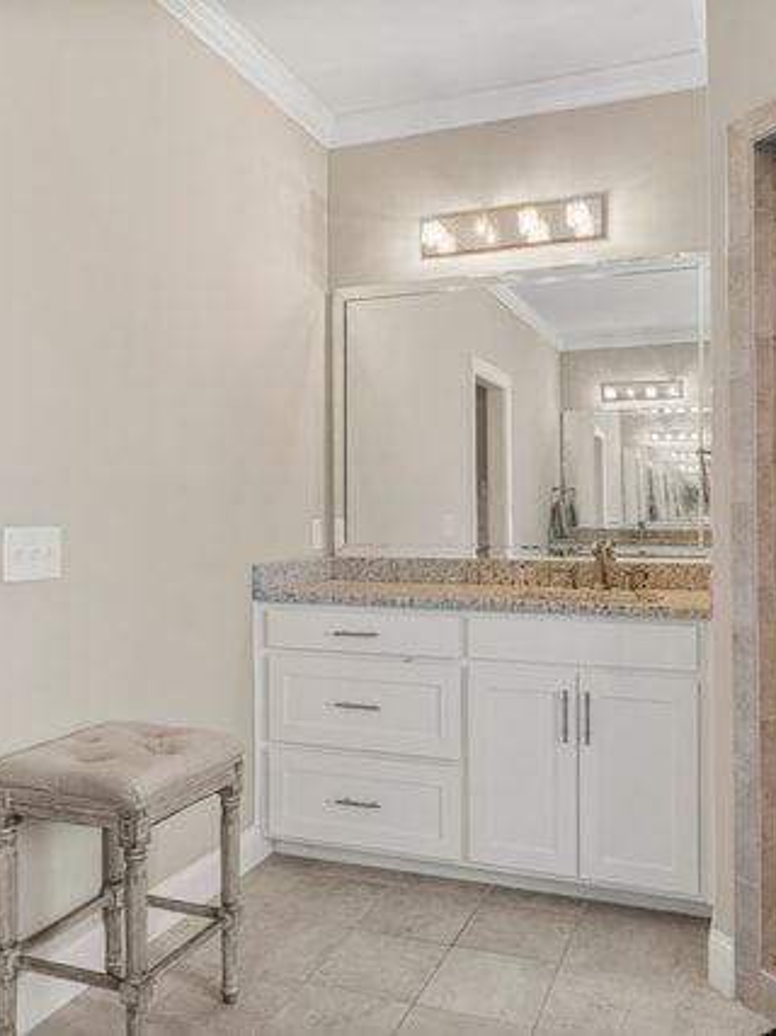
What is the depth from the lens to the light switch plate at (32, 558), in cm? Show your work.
Opposite edges: (1, 554), (62, 554)
Physical size across the view ~ 14.2 cm
Size in pixels = 62 - 1 = 61 px
Focal length ~ 880 px
Depth = focal length * physical size / size in pixels = 880 * 14.2 / 61 = 204.9 cm
